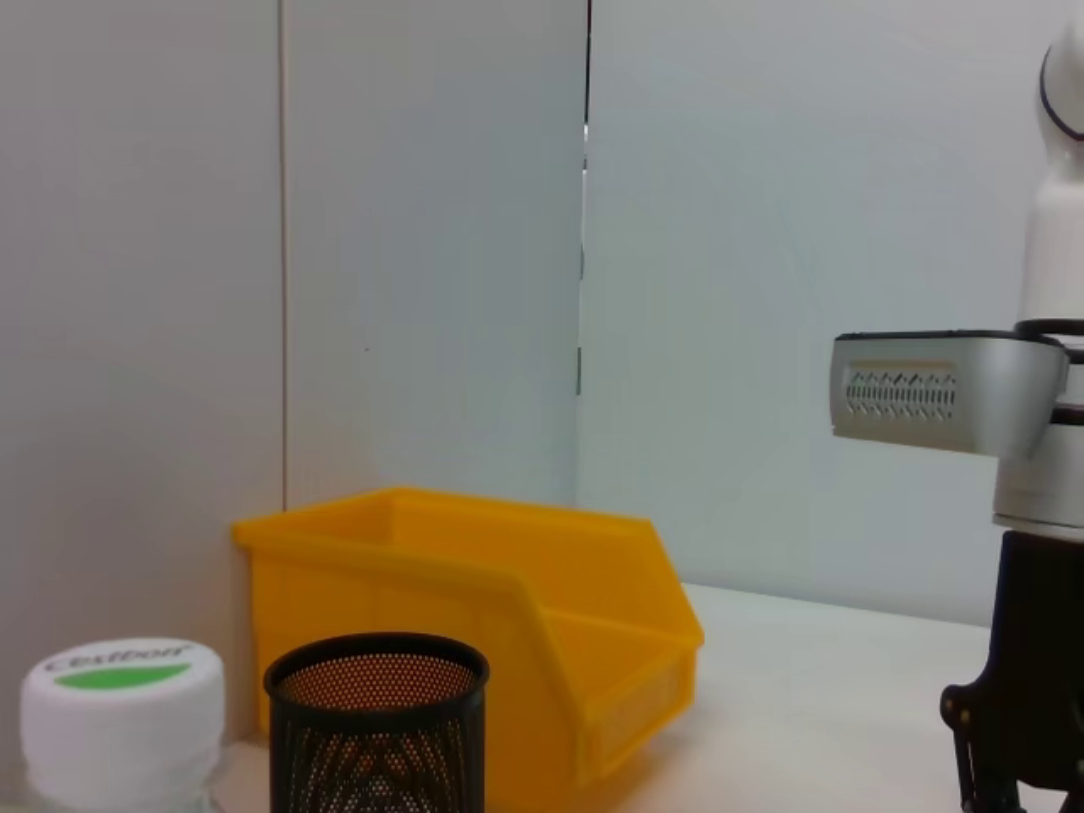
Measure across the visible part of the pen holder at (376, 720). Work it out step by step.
Actual size ≈ 7.4 cm
Opposite edges: (271, 722), (483, 722)
Size in the image = 483 - 271 = 212 px
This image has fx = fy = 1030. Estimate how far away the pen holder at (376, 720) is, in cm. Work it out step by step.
Distance = focal length * actual size / size in the image = 1030 * 7.4 / 212 = 36.0 cm
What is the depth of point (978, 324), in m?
0.789
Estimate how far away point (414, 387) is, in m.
0.690
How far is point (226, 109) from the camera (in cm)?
52.0
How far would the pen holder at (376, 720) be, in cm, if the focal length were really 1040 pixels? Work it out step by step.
Distance = focal length * actual size / size in the image = 1040 * 7.4 / 212 = 36.3 cm
